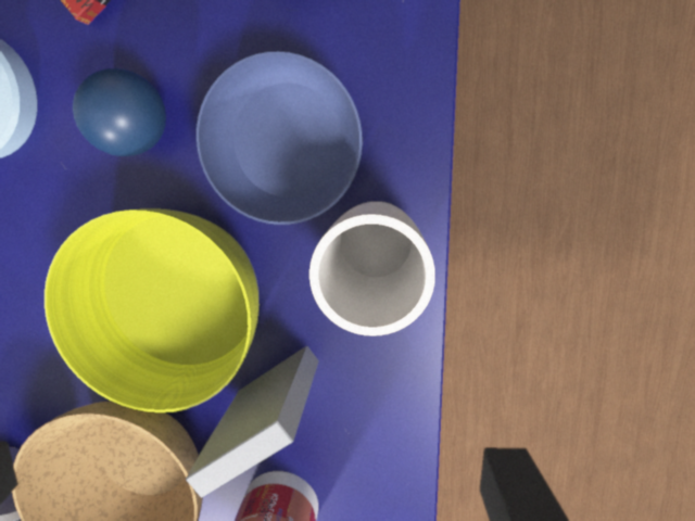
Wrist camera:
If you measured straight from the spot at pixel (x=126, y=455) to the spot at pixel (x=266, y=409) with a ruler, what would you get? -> 17.9 cm
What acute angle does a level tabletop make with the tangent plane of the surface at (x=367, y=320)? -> 90 degrees
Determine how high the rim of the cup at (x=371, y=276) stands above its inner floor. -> 9.4 cm
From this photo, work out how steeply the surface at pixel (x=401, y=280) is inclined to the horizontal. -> 87 degrees
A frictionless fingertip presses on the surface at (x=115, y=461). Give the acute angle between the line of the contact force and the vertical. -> 0 degrees
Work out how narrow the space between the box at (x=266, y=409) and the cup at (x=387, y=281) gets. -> 6.4 cm
